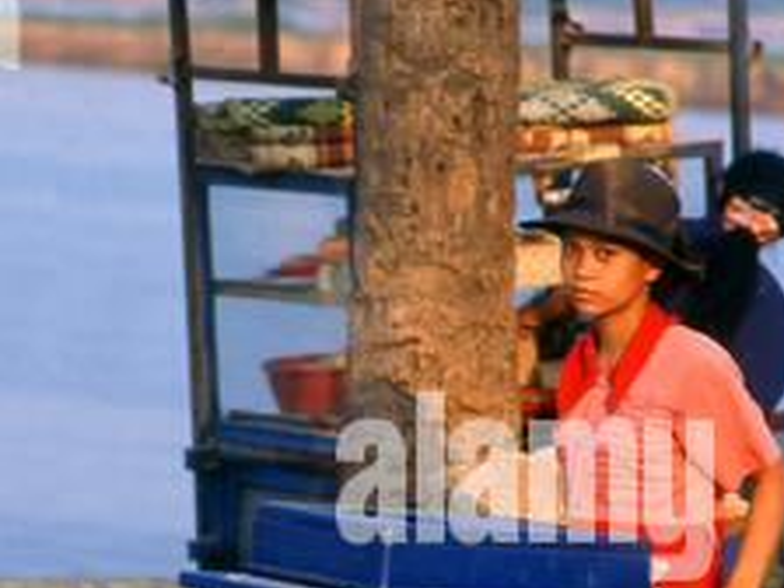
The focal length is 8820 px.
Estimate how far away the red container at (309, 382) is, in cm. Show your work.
Edges: (262, 370), (346, 370)
Actual size ≈ 24.9 cm
Size in pixels = 346 - 262 = 84 px
Distance from the camera = focal length * actual size / size in pixels = 8820 * 24.9 / 84 = 2614.5 cm
